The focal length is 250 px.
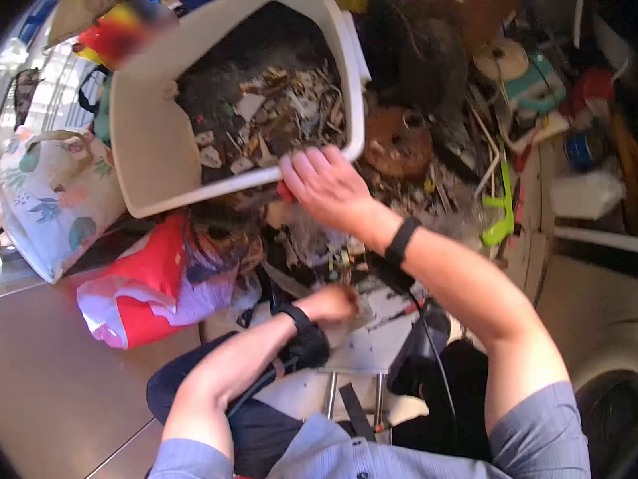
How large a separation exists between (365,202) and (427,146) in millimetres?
325

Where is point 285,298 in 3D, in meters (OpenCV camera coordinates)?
(-0.087, 0.153, 0.622)

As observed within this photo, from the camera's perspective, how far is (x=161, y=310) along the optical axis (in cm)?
36.4

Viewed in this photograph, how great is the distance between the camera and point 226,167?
643 millimetres

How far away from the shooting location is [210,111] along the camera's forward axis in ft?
2.00

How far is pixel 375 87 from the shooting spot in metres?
0.55

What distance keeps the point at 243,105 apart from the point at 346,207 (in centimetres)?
48.7

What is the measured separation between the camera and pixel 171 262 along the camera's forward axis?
407mm

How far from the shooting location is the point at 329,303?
437 mm

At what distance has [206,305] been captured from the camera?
0.47m

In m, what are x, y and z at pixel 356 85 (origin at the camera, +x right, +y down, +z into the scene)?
(0.052, -0.219, 0.296)

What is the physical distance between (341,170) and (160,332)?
0.43 metres

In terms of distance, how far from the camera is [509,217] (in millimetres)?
475

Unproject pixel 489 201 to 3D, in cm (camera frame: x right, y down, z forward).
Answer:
(40.9, -9.5, 48.2)

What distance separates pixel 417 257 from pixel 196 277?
45.1 centimetres

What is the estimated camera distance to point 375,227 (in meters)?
0.31

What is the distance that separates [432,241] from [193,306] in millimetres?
449
